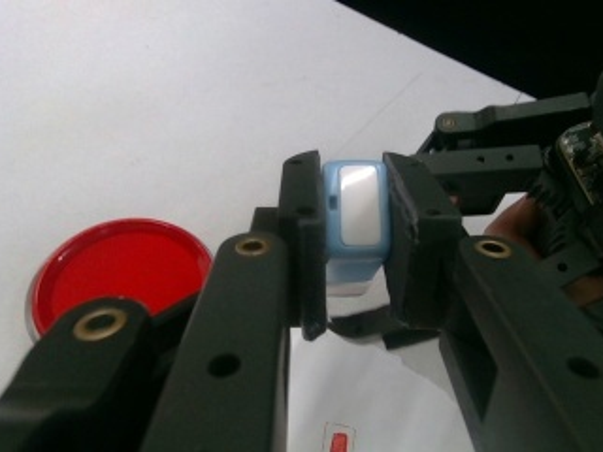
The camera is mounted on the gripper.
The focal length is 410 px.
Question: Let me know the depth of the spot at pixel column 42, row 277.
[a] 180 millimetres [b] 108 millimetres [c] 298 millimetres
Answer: [a]

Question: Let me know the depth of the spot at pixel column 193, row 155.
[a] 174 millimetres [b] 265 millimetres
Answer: [b]

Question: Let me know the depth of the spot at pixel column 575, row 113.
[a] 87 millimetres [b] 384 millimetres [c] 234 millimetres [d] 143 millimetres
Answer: [d]

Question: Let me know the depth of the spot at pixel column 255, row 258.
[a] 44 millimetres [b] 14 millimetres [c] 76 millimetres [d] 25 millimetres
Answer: [c]

